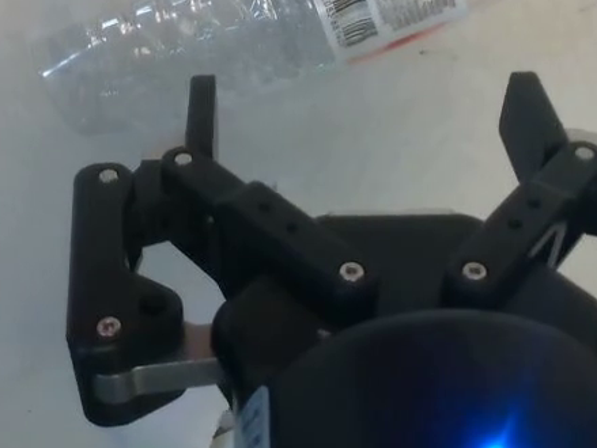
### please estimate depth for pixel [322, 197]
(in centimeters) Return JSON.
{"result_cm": 42.7}

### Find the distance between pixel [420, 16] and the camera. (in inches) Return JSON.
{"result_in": 11.3}

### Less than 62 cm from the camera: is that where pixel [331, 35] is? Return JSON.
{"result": true}

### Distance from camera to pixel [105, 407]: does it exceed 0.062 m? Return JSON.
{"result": true}

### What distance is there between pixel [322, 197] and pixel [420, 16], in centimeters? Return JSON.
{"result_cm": 15.5}

